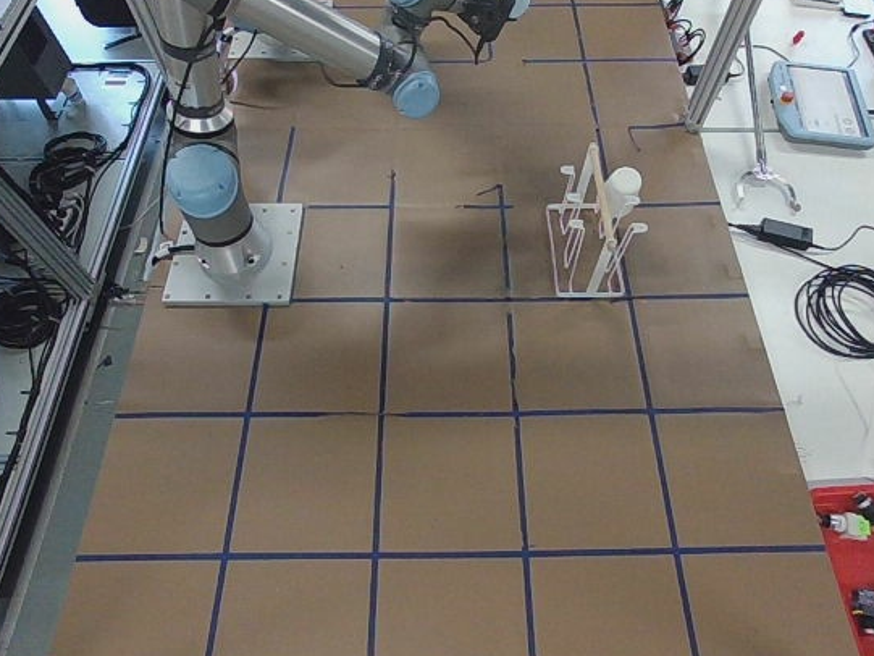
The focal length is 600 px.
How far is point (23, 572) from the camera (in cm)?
170.0
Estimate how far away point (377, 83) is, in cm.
93.4
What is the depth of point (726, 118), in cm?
152.6
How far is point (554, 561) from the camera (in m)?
0.936
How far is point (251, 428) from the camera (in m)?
1.053
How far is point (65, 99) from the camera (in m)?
2.390
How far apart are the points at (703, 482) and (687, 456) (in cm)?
4.8
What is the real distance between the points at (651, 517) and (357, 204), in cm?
84.9
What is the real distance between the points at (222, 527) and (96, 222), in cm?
161.5
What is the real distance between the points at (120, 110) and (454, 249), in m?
1.924
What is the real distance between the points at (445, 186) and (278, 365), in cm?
54.0
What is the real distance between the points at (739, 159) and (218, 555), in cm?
142.3
